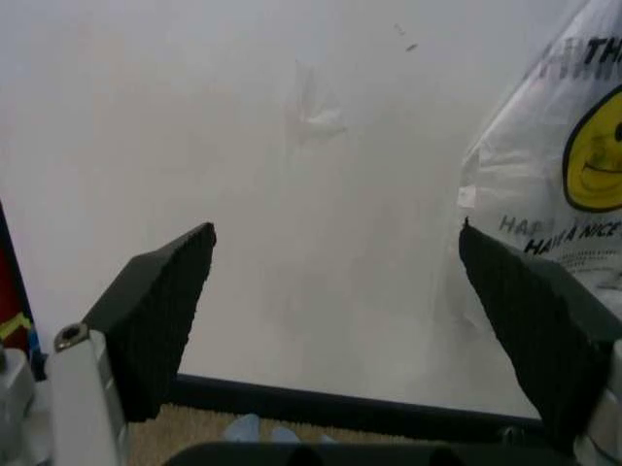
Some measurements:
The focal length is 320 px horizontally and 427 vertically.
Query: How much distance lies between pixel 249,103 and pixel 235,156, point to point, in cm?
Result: 5.3cm
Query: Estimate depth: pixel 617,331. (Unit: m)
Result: 0.071m
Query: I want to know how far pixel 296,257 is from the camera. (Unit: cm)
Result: 43.1cm
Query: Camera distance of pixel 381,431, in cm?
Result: 50.1cm
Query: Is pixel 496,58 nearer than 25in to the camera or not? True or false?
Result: true
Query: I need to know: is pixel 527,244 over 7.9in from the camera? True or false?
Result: true
